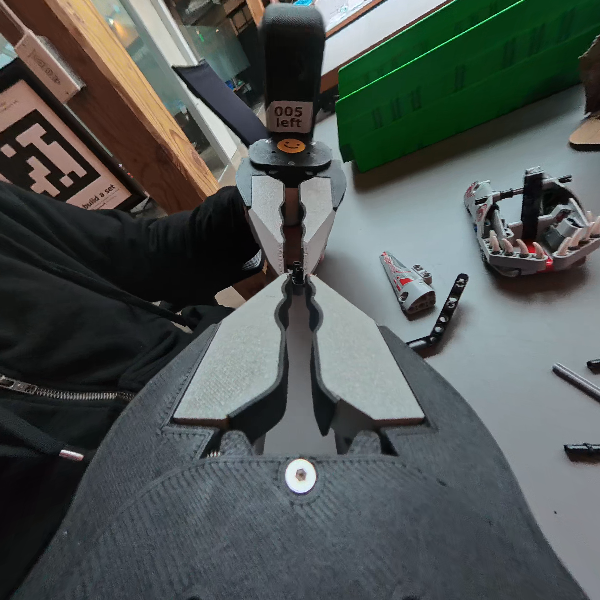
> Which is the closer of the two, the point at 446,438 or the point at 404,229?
point at 446,438
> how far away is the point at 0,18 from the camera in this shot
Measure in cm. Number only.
59.1
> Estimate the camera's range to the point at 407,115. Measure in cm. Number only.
32.5
